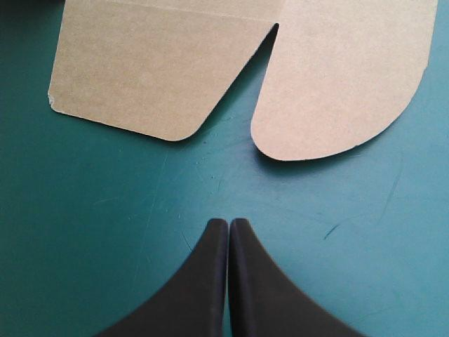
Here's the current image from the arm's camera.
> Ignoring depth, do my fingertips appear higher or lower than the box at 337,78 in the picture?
lower
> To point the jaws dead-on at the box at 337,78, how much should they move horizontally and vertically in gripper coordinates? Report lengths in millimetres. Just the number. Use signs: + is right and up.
[69, 40]
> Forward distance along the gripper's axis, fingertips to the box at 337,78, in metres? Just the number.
0.115
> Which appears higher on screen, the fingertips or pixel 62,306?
the fingertips
